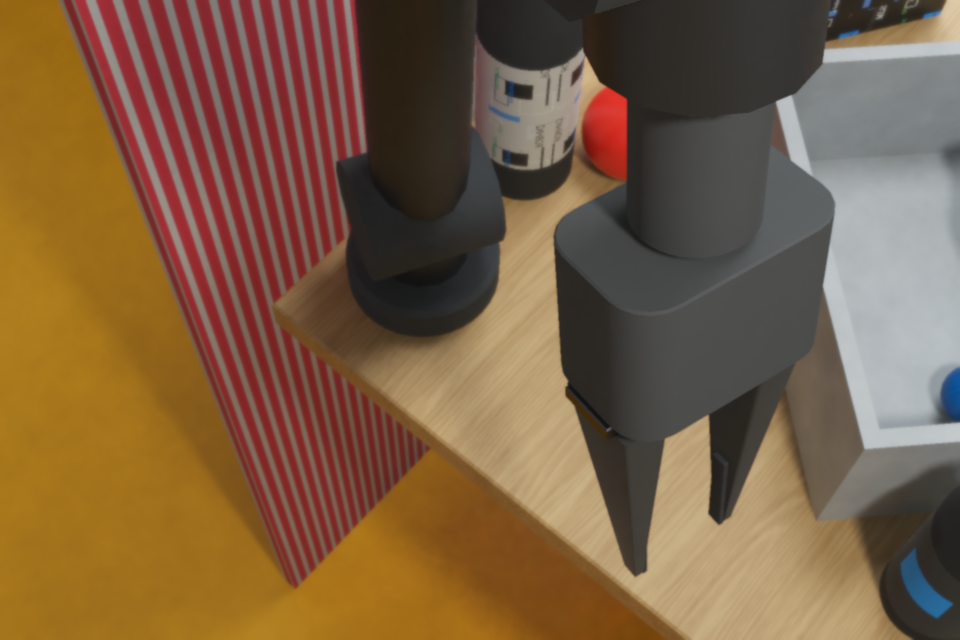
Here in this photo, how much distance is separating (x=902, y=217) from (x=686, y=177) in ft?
2.187

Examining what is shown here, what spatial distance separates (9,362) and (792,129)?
137.3 cm

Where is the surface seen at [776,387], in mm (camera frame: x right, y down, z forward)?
(107, 24, 464)

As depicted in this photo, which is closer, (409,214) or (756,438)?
(756,438)

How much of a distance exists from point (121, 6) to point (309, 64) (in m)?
0.221

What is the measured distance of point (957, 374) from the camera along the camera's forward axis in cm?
86.7

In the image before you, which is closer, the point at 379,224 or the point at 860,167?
the point at 379,224

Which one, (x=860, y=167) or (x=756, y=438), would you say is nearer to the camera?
(x=756, y=438)

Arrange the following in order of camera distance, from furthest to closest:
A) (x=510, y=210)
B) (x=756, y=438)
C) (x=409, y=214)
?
1. (x=510, y=210)
2. (x=409, y=214)
3. (x=756, y=438)

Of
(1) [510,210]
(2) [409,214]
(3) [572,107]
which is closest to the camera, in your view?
(2) [409,214]

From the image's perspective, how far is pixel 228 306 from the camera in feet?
3.642

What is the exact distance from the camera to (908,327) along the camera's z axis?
0.924 meters

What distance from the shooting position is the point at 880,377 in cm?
90.5

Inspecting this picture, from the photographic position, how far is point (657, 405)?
1.322 feet

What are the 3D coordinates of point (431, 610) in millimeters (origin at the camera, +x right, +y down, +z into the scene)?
(-64, 386, 1711)

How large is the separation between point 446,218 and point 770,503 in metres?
0.288

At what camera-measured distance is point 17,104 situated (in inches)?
83.33

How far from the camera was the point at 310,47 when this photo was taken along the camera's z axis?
970 mm

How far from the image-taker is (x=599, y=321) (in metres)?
0.390

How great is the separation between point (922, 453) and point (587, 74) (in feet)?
1.405

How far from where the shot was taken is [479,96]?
0.906m

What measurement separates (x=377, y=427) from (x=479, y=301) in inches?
28.18

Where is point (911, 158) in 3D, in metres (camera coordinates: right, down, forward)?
(0.335, -0.125, 0.998)
